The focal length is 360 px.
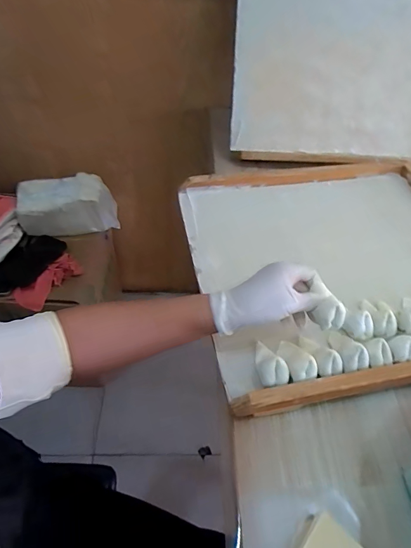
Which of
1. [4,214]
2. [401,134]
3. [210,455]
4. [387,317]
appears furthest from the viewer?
[210,455]

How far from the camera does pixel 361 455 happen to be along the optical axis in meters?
0.391

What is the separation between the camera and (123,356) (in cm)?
41.8

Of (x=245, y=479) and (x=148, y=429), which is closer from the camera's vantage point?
(x=245, y=479)

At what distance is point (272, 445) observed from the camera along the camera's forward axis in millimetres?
404

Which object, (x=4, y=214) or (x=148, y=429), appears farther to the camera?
(x=148, y=429)

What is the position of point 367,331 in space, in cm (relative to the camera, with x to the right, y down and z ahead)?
(20.1, 7.1, 45.0)

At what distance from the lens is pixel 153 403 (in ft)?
3.837

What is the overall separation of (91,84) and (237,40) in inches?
16.27

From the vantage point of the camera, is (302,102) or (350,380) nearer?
(350,380)

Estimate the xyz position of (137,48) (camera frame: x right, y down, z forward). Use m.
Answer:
(-0.153, -0.507, 0.816)

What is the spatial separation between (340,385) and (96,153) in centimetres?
91.7

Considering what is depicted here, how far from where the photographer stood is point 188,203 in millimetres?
622

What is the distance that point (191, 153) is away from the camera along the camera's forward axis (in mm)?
971

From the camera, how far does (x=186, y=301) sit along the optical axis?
40.8cm

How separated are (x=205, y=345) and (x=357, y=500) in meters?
0.882

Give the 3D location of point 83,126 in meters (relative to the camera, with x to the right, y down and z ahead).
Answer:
(-0.334, -0.403, 0.991)

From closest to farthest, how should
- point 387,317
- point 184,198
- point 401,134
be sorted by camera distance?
1. point 387,317
2. point 184,198
3. point 401,134

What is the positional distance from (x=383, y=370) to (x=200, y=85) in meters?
0.741

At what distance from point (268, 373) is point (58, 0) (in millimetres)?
833

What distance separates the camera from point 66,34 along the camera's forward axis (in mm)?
799

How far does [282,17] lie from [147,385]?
3.436 feet

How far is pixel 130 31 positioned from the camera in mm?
790
